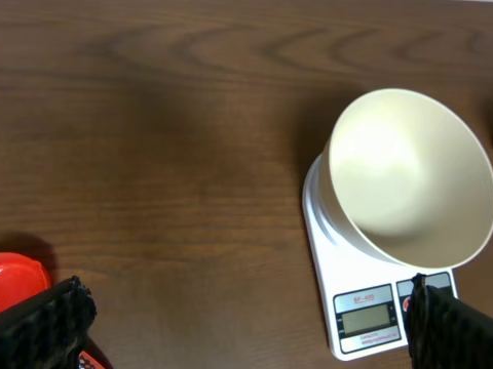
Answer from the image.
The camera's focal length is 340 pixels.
If the display were reflected across the gripper in the camera view, which side of the gripper would it end up on, right or left? left
Which side of the photo is the display on, left or right? right
